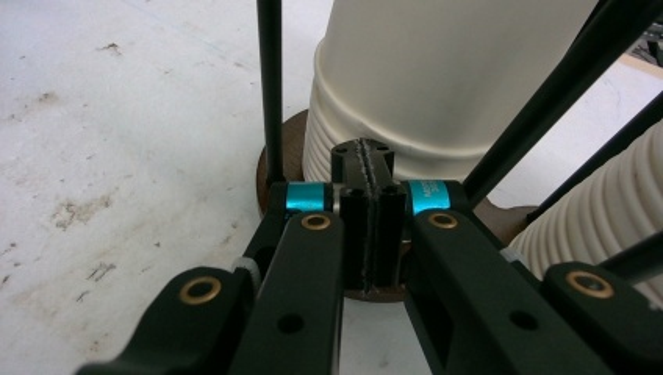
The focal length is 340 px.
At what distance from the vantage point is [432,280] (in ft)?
0.187

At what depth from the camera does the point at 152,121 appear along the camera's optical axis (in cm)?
17.2

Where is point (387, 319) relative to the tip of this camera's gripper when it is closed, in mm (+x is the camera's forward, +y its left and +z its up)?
(19, -13, -45)

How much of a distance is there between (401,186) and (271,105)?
6.1 centimetres

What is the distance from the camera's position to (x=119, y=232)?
13.6cm

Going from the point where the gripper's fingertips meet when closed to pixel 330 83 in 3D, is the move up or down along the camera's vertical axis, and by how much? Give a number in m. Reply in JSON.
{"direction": "up", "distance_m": 0.039}

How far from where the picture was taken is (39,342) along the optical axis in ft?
0.363

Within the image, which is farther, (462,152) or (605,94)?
(605,94)

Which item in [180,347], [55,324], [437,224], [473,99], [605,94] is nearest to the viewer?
[180,347]

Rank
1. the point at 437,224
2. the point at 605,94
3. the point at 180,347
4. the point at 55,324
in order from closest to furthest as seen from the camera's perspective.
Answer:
the point at 180,347 < the point at 437,224 < the point at 55,324 < the point at 605,94

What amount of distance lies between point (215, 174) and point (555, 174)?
18.5 centimetres

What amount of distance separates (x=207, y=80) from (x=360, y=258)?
0.535ft

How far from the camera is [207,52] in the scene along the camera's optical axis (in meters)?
0.211

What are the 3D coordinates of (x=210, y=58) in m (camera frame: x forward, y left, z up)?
(0.208, 0.074, 0.079)

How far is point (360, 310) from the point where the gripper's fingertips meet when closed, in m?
0.046

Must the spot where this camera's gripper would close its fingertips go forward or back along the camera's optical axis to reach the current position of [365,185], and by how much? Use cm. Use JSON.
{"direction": "back", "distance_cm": 3.8}

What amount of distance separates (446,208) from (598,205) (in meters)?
0.056

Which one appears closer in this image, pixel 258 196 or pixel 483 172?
pixel 483 172

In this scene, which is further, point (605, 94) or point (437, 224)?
point (605, 94)

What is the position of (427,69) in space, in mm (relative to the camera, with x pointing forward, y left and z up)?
(82, -23, 28)

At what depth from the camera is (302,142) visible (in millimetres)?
166

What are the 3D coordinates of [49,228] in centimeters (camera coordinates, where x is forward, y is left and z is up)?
(13.3, 11.1, -1.7)

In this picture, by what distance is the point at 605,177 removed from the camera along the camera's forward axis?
9.7 centimetres

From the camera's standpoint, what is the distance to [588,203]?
0.099m

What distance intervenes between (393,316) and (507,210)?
3.15 inches

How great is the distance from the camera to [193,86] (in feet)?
0.627

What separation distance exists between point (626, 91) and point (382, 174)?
11.24 inches
